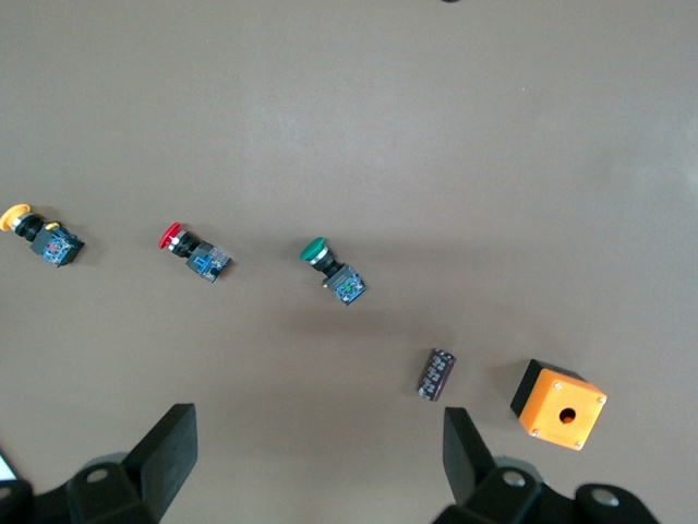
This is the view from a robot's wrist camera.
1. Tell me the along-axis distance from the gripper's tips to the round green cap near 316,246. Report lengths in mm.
348 mm
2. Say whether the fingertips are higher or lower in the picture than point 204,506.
higher
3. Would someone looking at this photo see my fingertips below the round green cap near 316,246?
yes
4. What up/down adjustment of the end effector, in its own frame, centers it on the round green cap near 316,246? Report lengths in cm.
4.1 cm up
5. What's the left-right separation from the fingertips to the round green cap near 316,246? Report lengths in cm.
2.7 cm to the left
